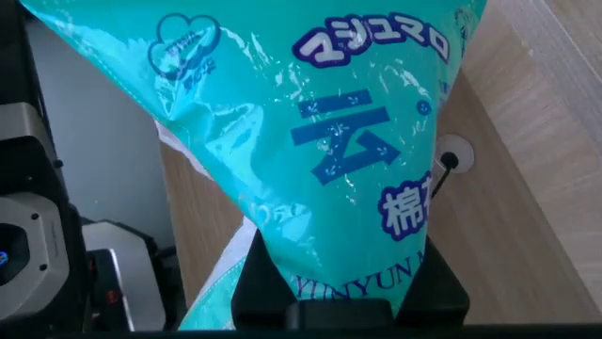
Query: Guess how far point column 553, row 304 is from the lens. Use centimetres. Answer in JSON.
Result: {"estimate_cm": 36.5}
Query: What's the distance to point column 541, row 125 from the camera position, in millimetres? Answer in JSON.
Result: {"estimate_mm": 373}
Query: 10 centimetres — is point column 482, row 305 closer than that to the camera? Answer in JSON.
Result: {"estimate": false}
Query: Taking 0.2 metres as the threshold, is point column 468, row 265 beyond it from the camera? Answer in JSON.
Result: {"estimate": true}
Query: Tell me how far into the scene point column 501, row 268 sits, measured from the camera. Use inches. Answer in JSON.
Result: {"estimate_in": 14.9}
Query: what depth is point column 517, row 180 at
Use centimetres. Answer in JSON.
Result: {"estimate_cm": 41.8}
